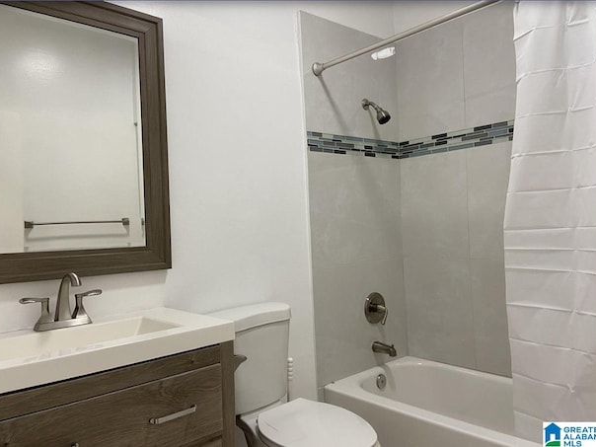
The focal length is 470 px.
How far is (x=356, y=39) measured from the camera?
97.2 inches

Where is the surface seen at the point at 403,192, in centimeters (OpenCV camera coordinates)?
(59, -17, 266)

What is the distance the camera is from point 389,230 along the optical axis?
2600mm

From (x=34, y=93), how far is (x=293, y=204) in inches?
43.4

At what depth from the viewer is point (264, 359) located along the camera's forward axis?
1.76m

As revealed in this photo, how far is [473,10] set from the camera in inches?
64.8

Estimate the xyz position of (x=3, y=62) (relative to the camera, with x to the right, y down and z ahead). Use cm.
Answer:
(-87, -48, 138)

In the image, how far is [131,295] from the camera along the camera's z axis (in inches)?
62.9

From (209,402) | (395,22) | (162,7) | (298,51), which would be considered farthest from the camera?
(395,22)

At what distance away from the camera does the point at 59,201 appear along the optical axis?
1.48 m

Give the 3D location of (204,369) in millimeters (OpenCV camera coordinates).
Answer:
(-257, 402, 1295)

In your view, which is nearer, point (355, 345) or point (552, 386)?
point (552, 386)

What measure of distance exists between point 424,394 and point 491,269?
0.74 metres

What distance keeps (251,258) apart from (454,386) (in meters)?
1.28

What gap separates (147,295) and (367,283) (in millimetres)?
1212

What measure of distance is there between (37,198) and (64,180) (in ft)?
0.33

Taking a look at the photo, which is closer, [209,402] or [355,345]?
[209,402]

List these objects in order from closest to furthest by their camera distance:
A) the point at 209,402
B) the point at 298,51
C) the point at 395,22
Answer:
the point at 209,402
the point at 298,51
the point at 395,22

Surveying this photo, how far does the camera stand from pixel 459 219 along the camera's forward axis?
7.99 ft

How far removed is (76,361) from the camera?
3.46 feet

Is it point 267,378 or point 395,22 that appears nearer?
point 267,378

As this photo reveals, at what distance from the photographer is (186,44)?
5.84ft

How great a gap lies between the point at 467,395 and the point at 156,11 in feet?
7.22
